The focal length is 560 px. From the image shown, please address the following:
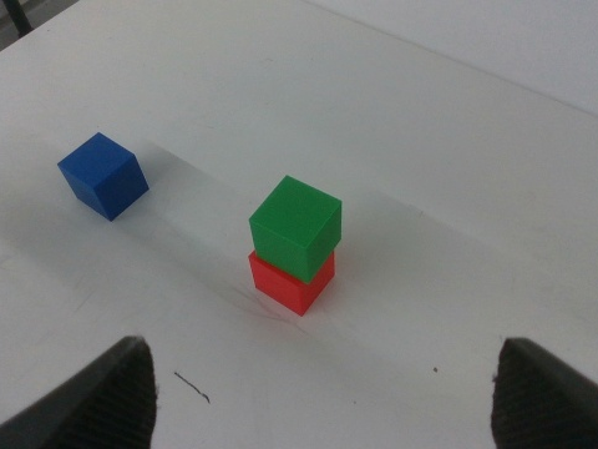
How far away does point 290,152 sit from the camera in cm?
57.1

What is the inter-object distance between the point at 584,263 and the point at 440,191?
0.458 ft

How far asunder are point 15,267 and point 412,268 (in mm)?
362

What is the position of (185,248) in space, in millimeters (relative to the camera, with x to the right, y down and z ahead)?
(-105, 22, 517)

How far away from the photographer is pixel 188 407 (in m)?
0.44

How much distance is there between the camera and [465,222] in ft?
1.72

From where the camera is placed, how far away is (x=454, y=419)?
422mm

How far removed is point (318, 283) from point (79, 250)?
22.8 centimetres

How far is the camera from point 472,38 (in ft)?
2.07

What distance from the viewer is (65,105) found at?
2.067ft

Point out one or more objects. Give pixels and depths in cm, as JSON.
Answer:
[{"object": "green cube", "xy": [295, 225], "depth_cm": 40.4}]

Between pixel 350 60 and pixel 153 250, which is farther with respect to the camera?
pixel 350 60

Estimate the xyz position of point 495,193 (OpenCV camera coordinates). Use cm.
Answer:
(18.7, -2.9, 54.0)

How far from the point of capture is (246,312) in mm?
481

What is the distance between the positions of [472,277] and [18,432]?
0.46 meters

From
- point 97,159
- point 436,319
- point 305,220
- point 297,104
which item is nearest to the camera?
point 305,220

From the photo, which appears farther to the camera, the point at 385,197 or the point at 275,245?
the point at 385,197

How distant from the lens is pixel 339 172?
1.820 feet
